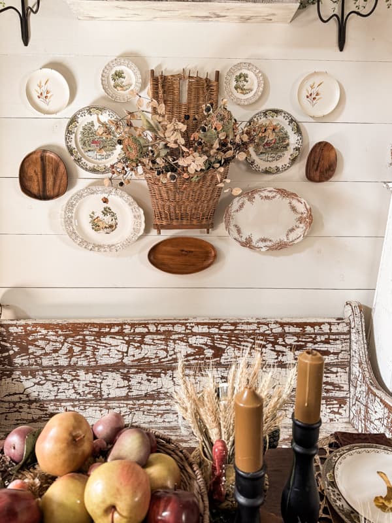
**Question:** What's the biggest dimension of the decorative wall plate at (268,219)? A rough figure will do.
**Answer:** 31 cm

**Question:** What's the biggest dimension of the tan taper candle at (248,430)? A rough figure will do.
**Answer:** 17 cm

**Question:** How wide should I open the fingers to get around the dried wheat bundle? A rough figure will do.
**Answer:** 29 cm

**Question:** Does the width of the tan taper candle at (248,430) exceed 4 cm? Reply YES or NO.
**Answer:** YES

